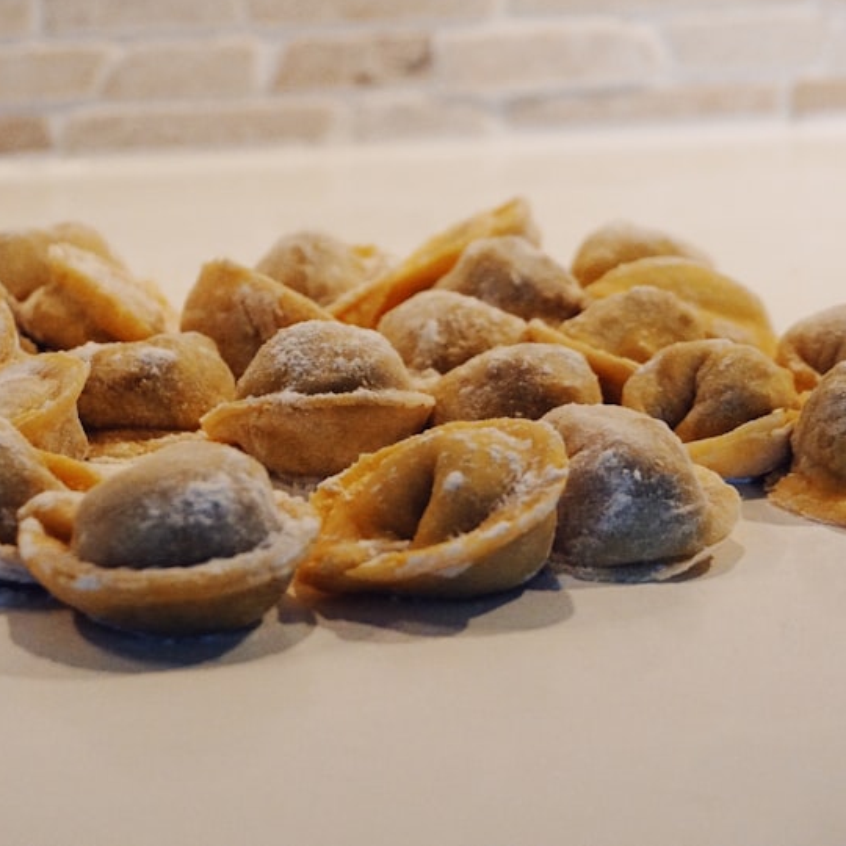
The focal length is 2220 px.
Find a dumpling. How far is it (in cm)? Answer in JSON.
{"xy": [169, 541], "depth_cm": 33.1}
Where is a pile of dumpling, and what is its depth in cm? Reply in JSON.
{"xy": [387, 415], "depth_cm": 38.9}
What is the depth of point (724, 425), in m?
0.398
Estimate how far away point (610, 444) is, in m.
0.363
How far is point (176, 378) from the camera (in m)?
0.407
